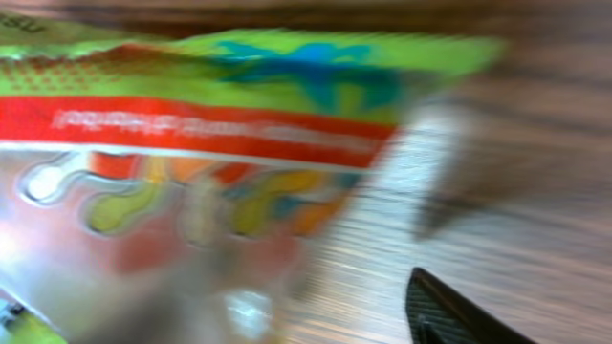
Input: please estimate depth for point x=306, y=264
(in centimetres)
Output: Looks like 12.3 centimetres.
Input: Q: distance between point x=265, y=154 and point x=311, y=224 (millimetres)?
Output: Best guess: 31 millimetres.
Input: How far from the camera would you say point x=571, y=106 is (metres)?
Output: The camera is 0.065 metres from point x=571, y=106.
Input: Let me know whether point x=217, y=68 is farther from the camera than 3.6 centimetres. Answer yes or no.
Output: Yes
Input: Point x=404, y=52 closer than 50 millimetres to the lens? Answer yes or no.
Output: No
